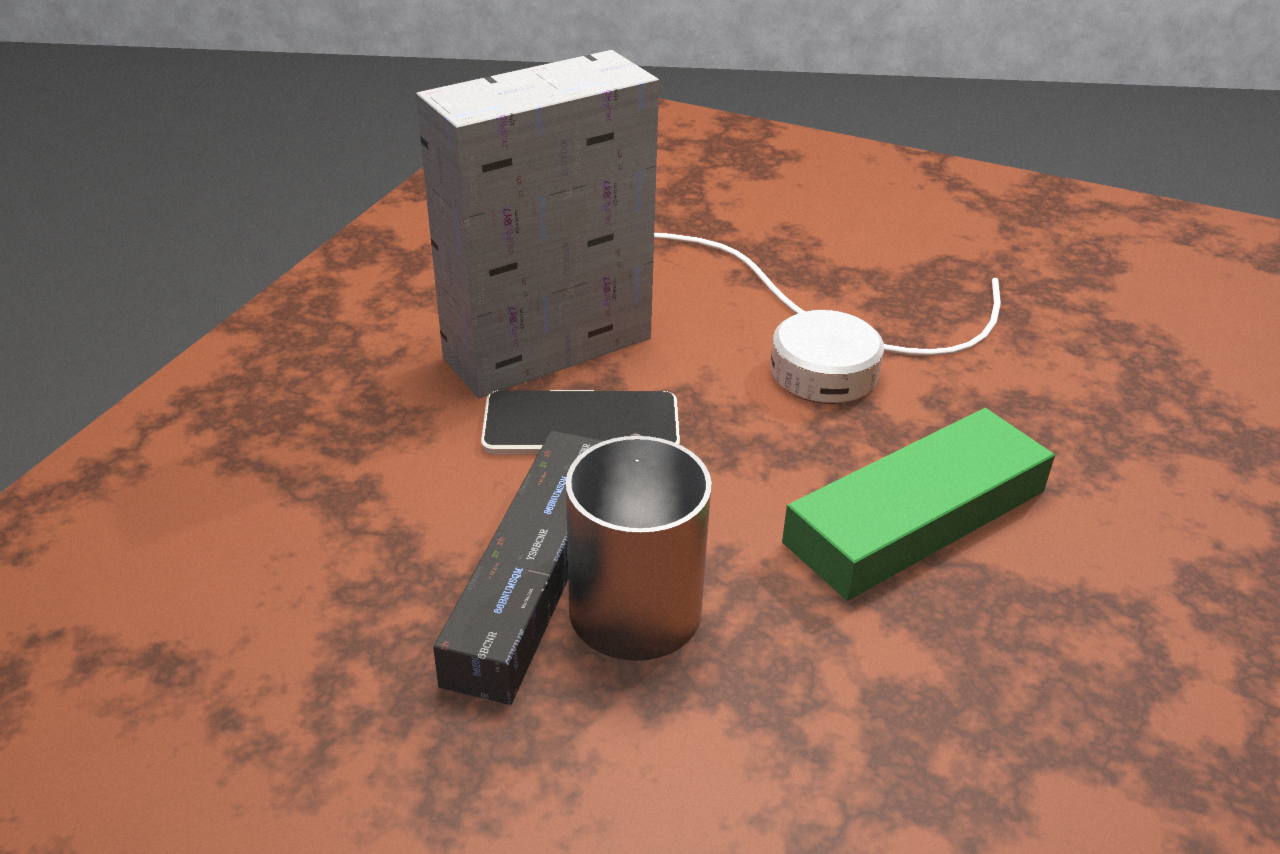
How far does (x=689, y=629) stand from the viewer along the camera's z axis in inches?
28.00

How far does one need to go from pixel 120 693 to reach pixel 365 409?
28.2 centimetres

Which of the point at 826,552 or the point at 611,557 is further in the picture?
the point at 826,552

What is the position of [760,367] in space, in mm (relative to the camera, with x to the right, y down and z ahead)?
(95, -47, 941)

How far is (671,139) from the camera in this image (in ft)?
4.142

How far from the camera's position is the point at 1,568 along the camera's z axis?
0.753 meters

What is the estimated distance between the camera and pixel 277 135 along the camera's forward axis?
282.7 cm

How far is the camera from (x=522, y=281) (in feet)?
2.829

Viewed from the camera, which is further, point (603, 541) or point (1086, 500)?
point (1086, 500)

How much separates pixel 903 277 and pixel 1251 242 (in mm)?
348

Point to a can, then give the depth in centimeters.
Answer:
(826,356), 89.4 centimeters

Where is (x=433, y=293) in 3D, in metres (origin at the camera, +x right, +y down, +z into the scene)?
(-0.177, -0.114, 1.016)

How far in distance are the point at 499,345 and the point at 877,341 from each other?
0.945ft

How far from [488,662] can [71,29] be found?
10.452 ft

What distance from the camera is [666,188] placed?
117.5 cm

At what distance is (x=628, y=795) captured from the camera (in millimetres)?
633

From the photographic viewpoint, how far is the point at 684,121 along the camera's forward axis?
1.299 metres

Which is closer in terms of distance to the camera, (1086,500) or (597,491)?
(597,491)
